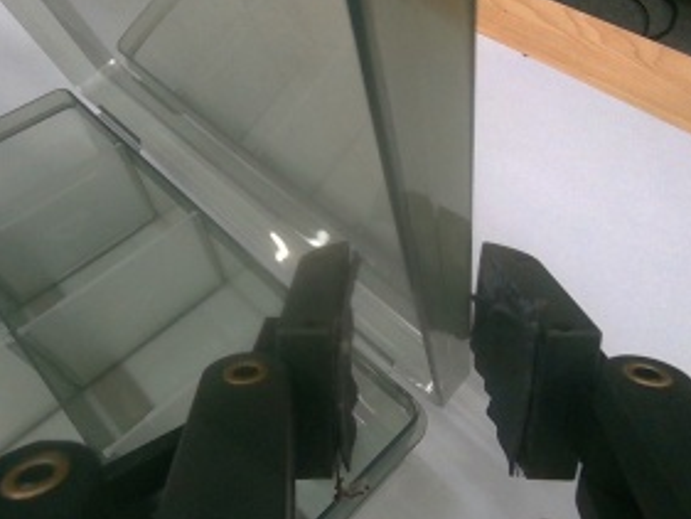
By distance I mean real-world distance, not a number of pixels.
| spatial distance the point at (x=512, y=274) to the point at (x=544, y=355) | 2.1 centimeters |
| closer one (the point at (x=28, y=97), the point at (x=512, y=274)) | the point at (x=512, y=274) |
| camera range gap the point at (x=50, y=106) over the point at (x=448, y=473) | 5.4 centimeters |
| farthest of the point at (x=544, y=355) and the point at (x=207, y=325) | the point at (x=207, y=325) |
